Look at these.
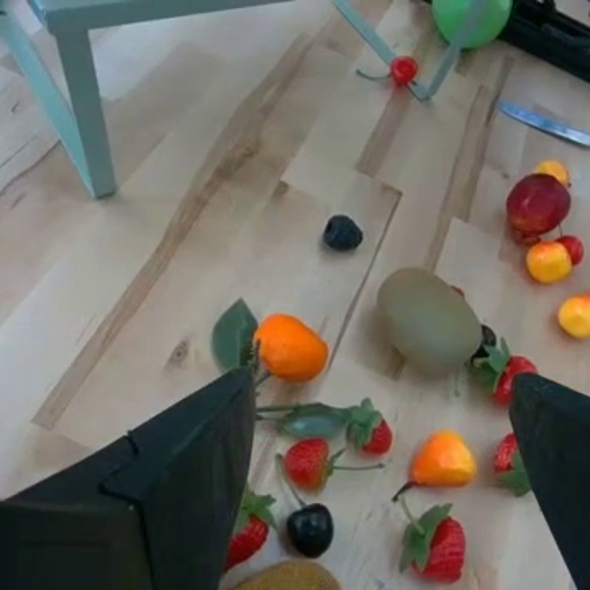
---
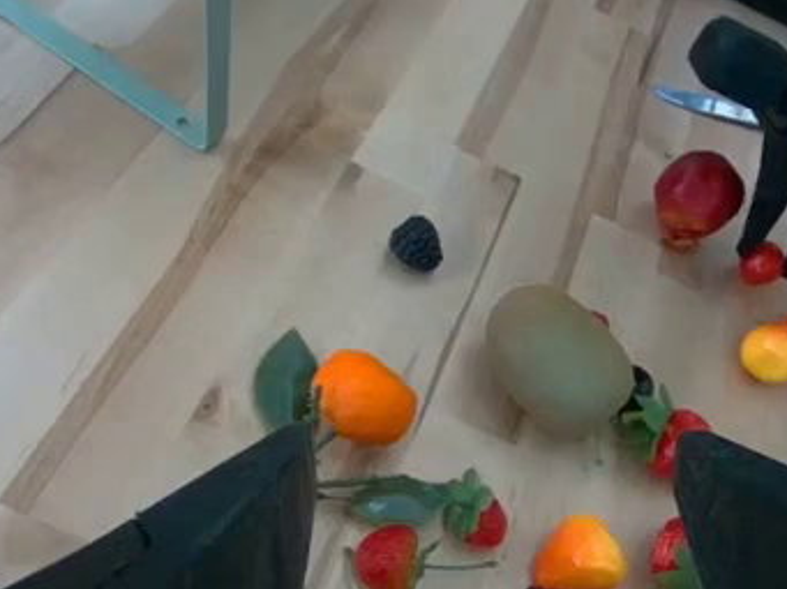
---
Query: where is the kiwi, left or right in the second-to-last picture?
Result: right
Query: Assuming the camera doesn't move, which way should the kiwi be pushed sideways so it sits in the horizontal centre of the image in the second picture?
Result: left
